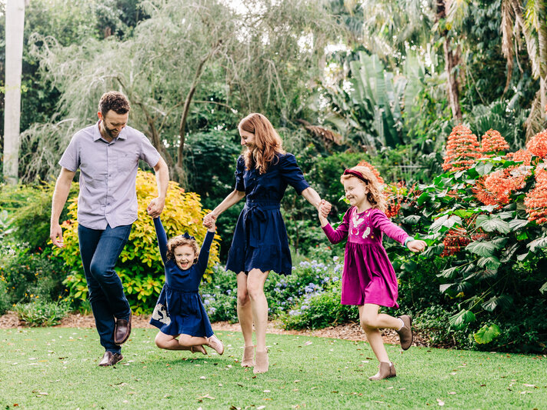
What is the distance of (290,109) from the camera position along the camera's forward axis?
10889 millimetres

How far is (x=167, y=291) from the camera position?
4367 mm

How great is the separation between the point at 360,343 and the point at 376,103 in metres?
13.0

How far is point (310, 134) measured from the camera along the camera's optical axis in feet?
49.3

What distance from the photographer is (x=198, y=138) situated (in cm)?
1223

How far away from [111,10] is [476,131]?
37.2 ft

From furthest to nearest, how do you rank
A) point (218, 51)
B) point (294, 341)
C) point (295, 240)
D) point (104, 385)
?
point (295, 240), point (218, 51), point (294, 341), point (104, 385)

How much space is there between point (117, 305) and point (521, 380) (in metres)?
2.84

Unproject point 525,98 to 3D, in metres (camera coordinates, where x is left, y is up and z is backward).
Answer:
(-5.04, 2.13, -10.98)

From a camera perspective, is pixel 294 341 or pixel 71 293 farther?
pixel 71 293

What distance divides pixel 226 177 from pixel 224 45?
11.9 feet

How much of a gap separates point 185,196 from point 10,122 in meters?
7.73

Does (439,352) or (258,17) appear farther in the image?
(258,17)

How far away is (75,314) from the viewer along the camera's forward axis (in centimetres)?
779

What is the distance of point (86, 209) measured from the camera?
12.8 feet

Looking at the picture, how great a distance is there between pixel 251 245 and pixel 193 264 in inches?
29.2

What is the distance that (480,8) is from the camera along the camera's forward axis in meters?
11.0

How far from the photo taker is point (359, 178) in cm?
376

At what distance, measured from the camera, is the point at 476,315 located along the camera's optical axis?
195 inches

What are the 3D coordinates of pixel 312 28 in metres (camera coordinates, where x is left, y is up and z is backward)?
(-0.73, 3.27, -10.14)

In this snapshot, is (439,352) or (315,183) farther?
(315,183)

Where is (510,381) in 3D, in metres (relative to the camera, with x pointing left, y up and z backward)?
(-1.51, -1.12, -3.48)

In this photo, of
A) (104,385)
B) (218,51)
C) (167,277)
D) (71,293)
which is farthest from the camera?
(218,51)
